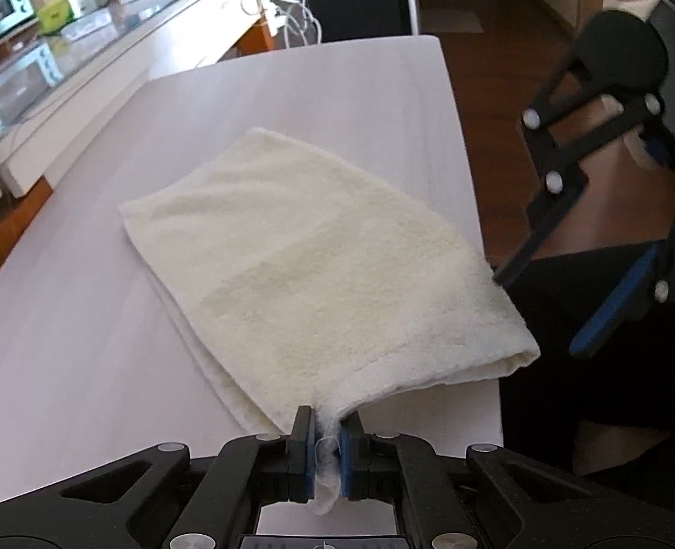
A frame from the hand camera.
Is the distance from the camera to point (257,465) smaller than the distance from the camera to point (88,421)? yes
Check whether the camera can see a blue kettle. no
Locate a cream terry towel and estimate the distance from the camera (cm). (315,267), 23 centimeters
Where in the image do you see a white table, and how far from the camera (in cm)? (83,362), 23 centimeters
